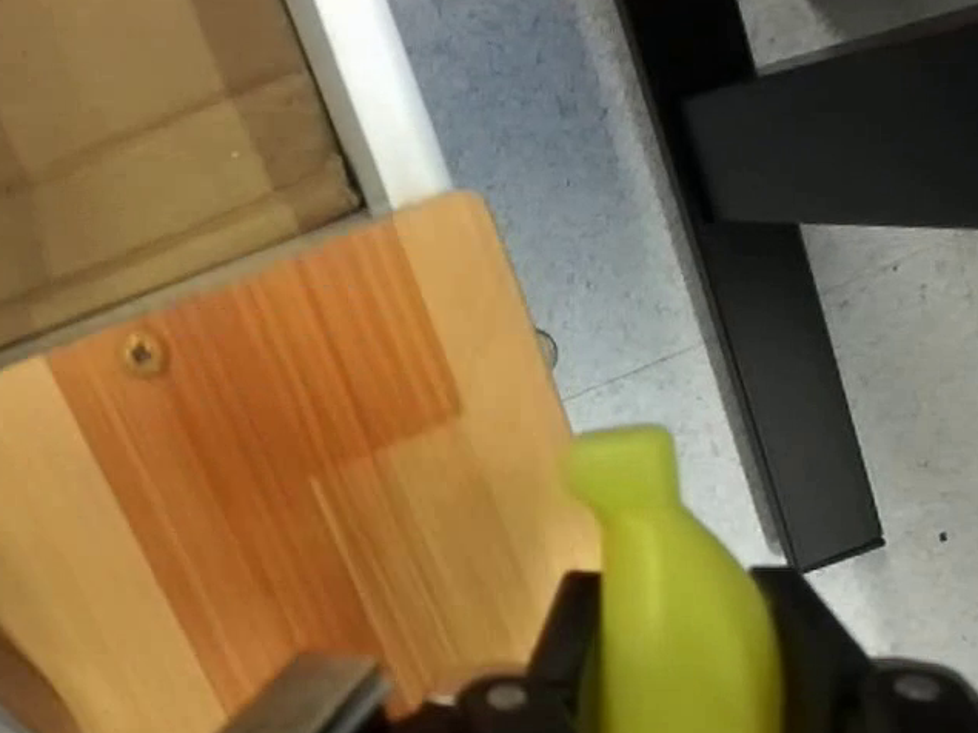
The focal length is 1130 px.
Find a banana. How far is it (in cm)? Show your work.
Pixel: (689, 656)
Edge pixels: (589, 661), (780, 653)
Span in pixels = √((780 − 589)² + (661 − 653)²) = 191 px
Actual span ≈ 2.5 cm
Depth = focal length × actual span ÷ span in pixels = 1130 × 2.5 ÷ 191 = 14.8 cm
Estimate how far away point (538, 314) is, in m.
0.781
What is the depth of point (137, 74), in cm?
25.3
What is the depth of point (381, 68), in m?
0.190
